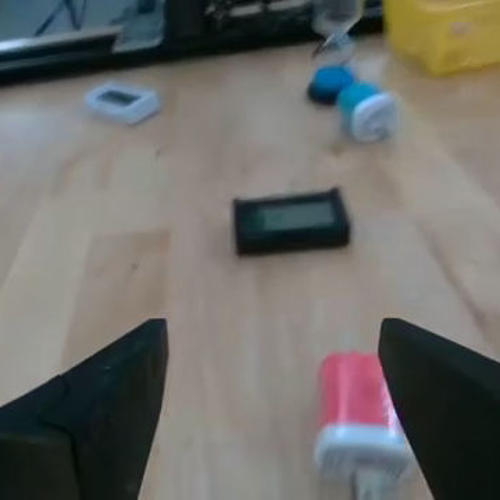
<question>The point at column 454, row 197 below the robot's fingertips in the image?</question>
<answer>no</answer>
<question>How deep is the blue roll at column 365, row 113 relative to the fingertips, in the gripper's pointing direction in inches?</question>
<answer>8.6</answer>
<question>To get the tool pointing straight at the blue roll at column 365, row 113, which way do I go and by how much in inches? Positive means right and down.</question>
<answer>+3.2, -1.6</answer>
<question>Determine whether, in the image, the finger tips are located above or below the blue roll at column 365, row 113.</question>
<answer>below</answer>
